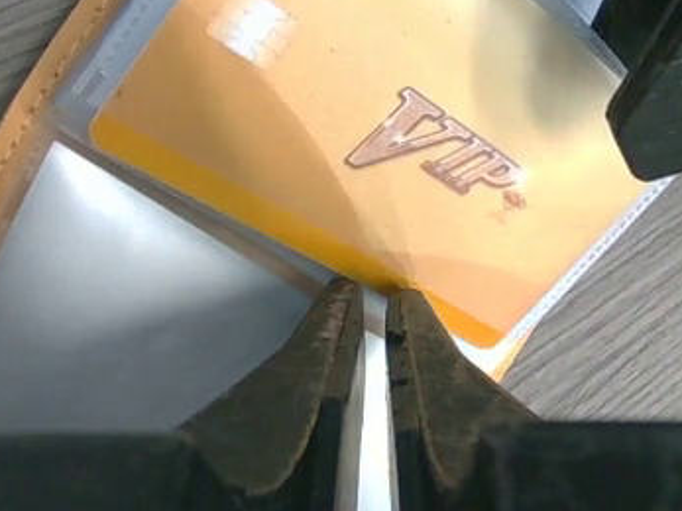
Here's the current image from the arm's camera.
Give an estimate of the distance between the spot at column 629, row 335 and the spot at column 179, row 177.
A: 26 mm
B: 110 mm
C: 225 mm
D: 54 mm
Answer:
B
Give an estimate of the distance between the spot at column 663, row 268 and the spot at column 382, row 50.
A: 294 mm
B: 135 mm
C: 91 mm
D: 199 mm
Answer:
C
Give an estimate of the distance between the spot at column 89, row 380 and the spot at column 274, row 423.
A: 55 mm
B: 85 mm
Answer:
A
what depth is the spot at column 179, row 177 at
A: 64 mm
B: 128 mm
Answer:
B
The spot at column 629, row 335 — depth?
A: 340 mm
B: 187 mm
C: 102 mm
D: 56 mm
Answer:
B
What is the depth value of the spot at column 382, row 50?
A: 65 mm
B: 133 mm
C: 93 mm
Answer:
B
Is the camera more than 40 mm away from the spot at column 274, row 423?
A: No
B: Yes
Answer:
B
